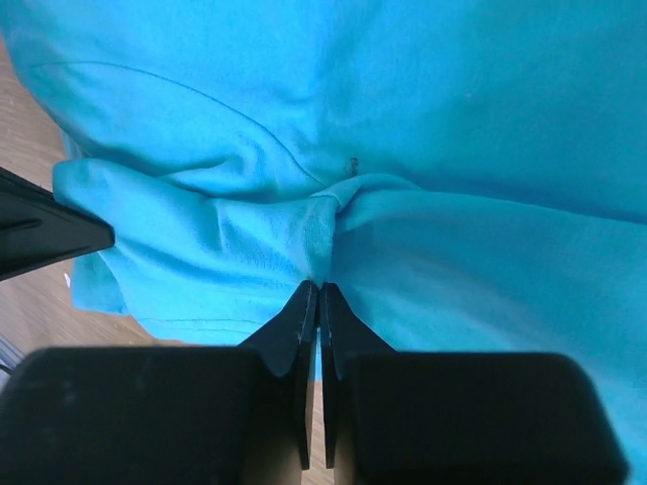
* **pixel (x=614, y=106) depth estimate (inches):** 3.9
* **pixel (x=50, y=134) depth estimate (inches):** 11.0
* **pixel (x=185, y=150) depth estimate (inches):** 7.5
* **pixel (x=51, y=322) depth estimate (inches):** 17.2
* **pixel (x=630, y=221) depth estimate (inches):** 4.2
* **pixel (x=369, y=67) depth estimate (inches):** 5.1
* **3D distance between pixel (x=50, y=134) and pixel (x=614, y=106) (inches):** 12.9
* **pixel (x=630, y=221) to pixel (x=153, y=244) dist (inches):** 8.0
